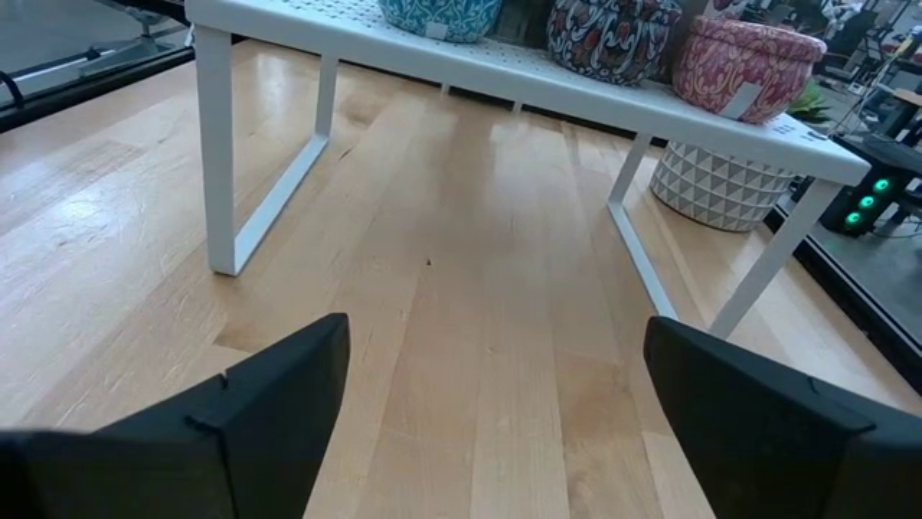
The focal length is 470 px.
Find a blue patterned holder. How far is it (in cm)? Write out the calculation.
Pixel: (453, 28)
Edges: (388, 21), (494, 21)
Size in the image = 494 - 388 = 106 px
Physical size ≈ 5.0 cm
Distance = focal length × physical size / size in the image = 470 × 5.0 / 106 = 22.2 cm
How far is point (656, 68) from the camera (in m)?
0.251
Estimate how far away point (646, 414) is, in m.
0.271
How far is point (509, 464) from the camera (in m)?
0.226
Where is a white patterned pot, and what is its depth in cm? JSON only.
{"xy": [725, 189], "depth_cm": 48.0}
